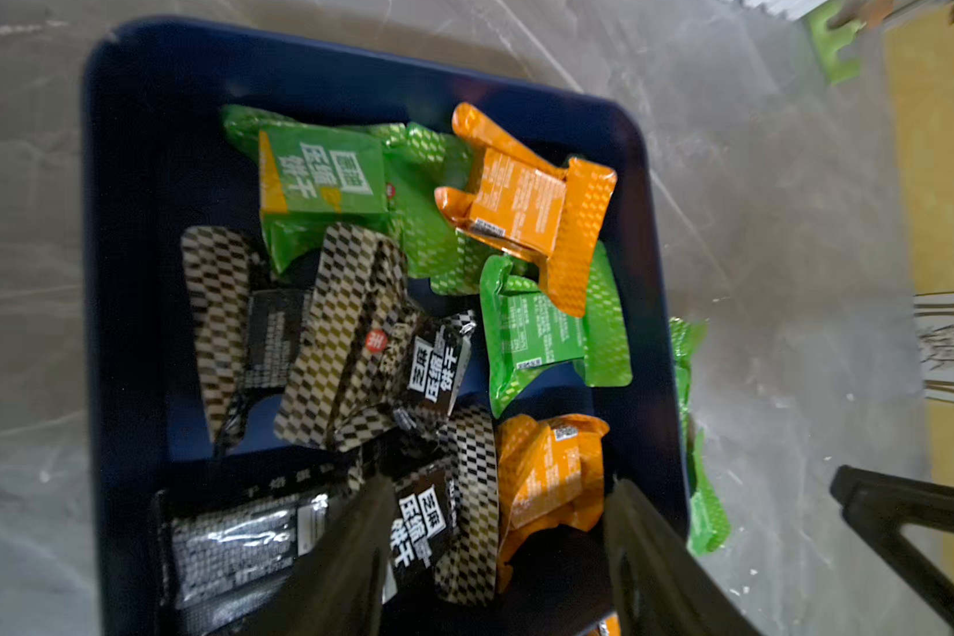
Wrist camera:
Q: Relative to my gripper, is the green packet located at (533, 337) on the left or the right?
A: Right.
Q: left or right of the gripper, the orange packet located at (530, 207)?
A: Right.
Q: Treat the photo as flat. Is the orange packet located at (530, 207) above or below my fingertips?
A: Above.
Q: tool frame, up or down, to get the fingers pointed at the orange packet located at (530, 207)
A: Up.
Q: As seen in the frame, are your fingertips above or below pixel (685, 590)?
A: Above.
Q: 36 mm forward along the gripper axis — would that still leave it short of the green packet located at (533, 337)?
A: Yep.
